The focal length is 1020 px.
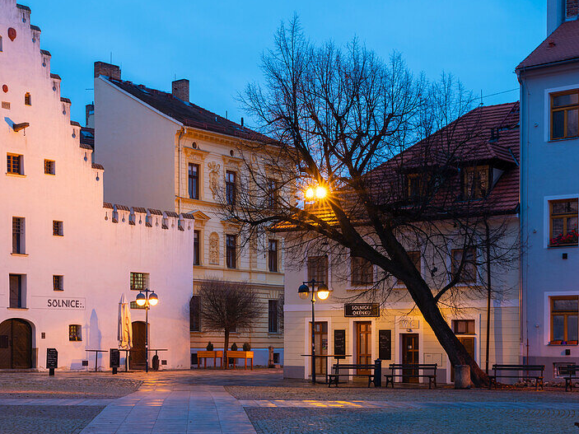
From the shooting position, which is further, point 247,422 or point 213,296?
point 213,296

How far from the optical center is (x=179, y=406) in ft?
75.0

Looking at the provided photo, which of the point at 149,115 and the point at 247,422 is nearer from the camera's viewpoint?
the point at 247,422

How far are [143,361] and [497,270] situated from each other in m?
22.1

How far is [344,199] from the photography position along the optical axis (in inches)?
1452

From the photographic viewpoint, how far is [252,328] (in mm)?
59519

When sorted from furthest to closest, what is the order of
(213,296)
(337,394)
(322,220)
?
1. (213,296)
2. (322,220)
3. (337,394)

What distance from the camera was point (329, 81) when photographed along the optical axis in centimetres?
3466

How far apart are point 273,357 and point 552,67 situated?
28454 millimetres

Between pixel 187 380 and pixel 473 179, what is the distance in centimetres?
1305

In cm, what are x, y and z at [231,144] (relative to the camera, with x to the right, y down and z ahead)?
(-339, -426, 5980)

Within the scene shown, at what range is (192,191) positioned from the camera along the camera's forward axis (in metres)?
57.7

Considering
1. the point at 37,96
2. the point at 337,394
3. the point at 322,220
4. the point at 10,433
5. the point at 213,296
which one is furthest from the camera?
the point at 213,296

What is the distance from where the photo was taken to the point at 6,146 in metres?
45.1

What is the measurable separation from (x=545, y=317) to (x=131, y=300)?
22245mm

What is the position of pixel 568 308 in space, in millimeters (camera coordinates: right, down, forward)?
(9808, 3212, 35587)

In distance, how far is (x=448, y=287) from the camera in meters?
32.0

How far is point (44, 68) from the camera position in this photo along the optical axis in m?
47.2

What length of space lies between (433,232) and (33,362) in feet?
63.7

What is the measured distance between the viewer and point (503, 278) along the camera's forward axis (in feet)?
119

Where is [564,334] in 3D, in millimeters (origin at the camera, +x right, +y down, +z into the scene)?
(9663, 4138, 35579)

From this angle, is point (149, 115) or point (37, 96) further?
point (149, 115)

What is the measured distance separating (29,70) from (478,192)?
857 inches
